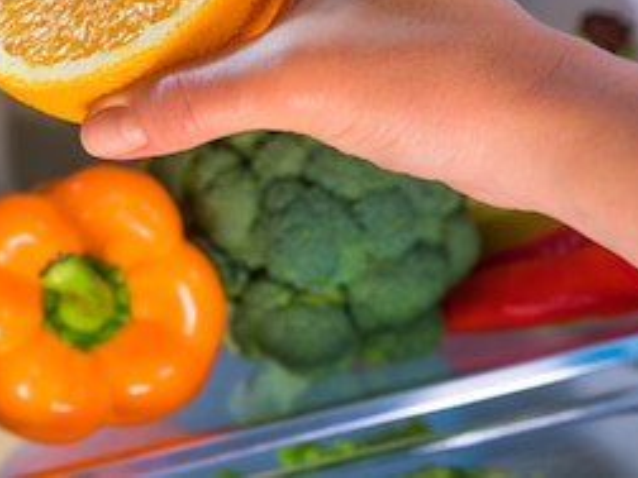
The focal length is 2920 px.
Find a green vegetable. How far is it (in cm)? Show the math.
Location: (322, 249)
Edges: (150, 168), (439, 304)
Apparent size = √((439 − 150)² + (304 − 168)²) = 319 px
Real size ≈ 10.1 cm
Distance from the camera = focal length × real size / apparent size = 2920 × 10.1 / 319 = 92.5 cm
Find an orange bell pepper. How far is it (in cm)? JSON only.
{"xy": [79, 304], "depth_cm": 88.8}
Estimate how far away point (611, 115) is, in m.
0.66
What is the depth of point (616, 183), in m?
0.66
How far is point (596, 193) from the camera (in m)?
0.67
